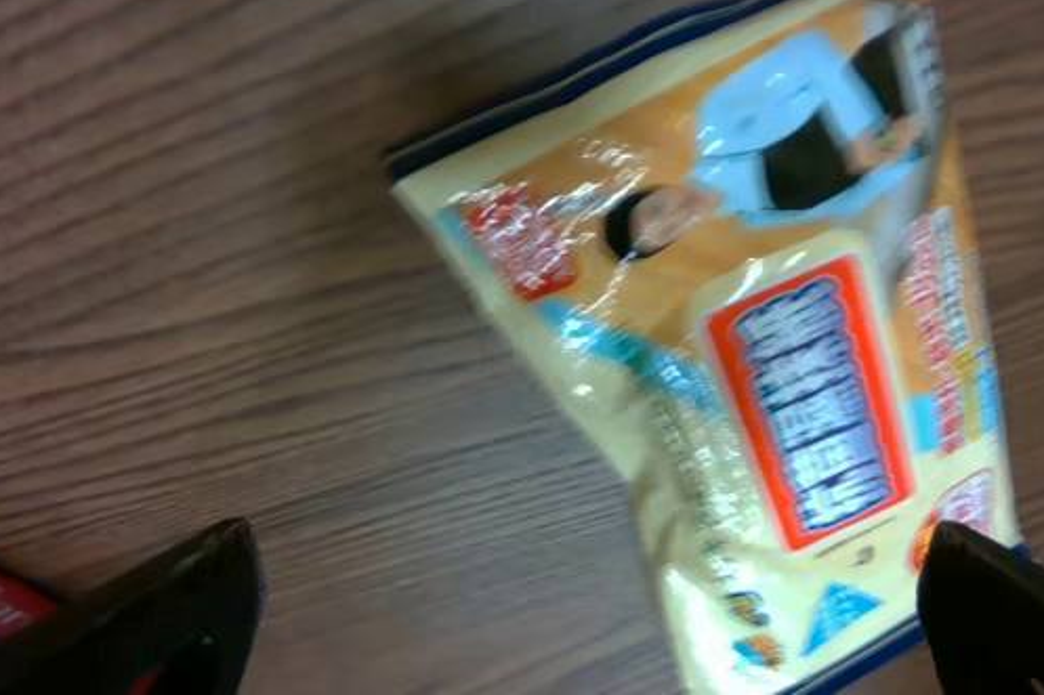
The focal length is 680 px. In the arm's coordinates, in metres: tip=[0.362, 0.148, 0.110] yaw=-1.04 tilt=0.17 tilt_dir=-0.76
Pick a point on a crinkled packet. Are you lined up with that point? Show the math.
Crinkled packet: at (690, 211)
Where the gripper would land: (535, 335)
Offset right in the image: about 0.036 m
Offset up in the image: about 0.031 m
Image right, in the arm's axes = (cos(yaw), sin(yaw)) = (cos(-1.04), sin(-1.04)) = (0.506, -0.862)
Image up, in the arm's axes = (-sin(yaw), cos(yaw)) = (0.862, 0.506)
Move = offset right * image right + offset up * image up = 0.036 * (0.506, -0.862) + 0.031 * (0.862, 0.506) = (0.045, -0.015) m
Goal = tip + move = (0.362, 0.148) + (0.045, -0.015) = (0.407, 0.133) m
Distance to move = sqrt(0.045^2 + (-0.015)^2) = 0.047 m
Lined up (within 0.02 m)? 0.047 >= 0.02, so no
